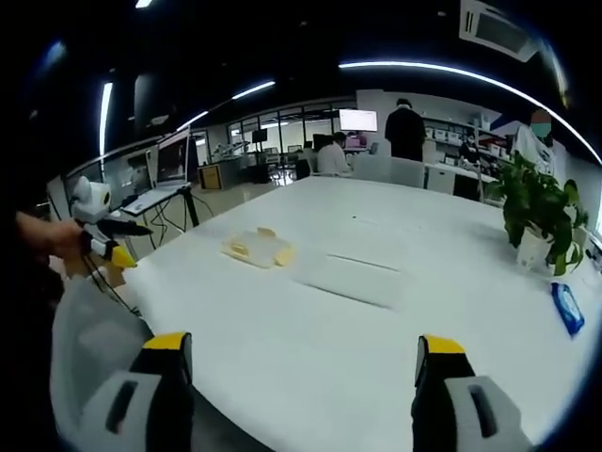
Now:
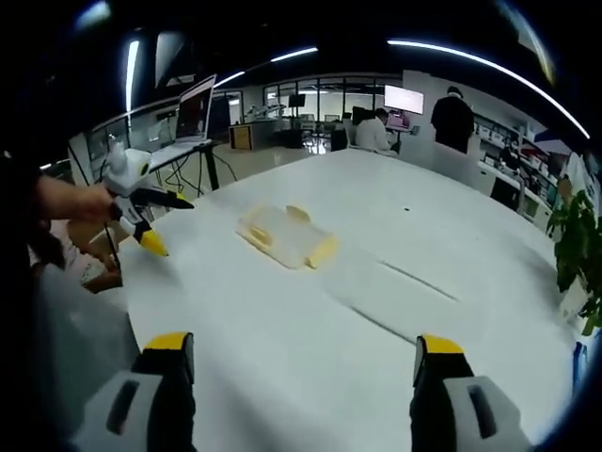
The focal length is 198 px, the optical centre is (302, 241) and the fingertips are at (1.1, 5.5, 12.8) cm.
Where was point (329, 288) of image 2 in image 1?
[294, 277]
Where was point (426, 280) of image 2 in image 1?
[373, 262]
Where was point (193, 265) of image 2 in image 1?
[184, 281]
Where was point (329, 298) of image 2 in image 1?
[294, 282]
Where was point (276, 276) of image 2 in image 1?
[252, 276]
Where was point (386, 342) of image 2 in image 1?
[344, 305]
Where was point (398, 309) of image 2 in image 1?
[350, 283]
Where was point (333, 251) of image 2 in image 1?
[294, 253]
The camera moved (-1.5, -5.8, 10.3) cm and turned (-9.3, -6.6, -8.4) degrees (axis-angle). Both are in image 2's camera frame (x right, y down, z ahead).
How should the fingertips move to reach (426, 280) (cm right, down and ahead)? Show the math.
In image 1: (373, 262)
Lens distortion: too large to triangulate
Depth by eye ≈ 26.7 cm
Right of the camera ≈ 19.8 cm
Down from the camera ≈ 6.2 cm
From the fingertips = (right, down, depth) - fingertips = (19.8, 6.2, 26.7) - (1.1, 5.5, 12.8) = (18.7, 0.7, 13.9) cm
Between the fingers? no
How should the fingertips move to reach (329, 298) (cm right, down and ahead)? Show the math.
In image 1: (294, 282)
Lens distortion: small
With the camera's turn undone = (294, 282) rotated by (9.3, 6.6, 8.4) degrees = (313, 249)
Disparity in y = 249 - 298 = -49 px
Pixels from centre = 249 - 241 = 8 px
Depth = (focal length × move down - pixels from centre × move ahead) / disparity = (198 × (-5.8) - 8 × 10.3) / (-49) = (-1148.4 - 82.4) / (-49) = -1230.8 / (-49) = 25.1 cm
Right of the camera ≈ 3.6 cm
Down from the camera ≈ 7.4 cm
From the fingertips = (right, down, depth) - fingertips = (3.6, 7.4, 25.1) - (1.1, 5.5, 12.8) = (2.5, 1.9, 12.3) cm
Between the fingers? no
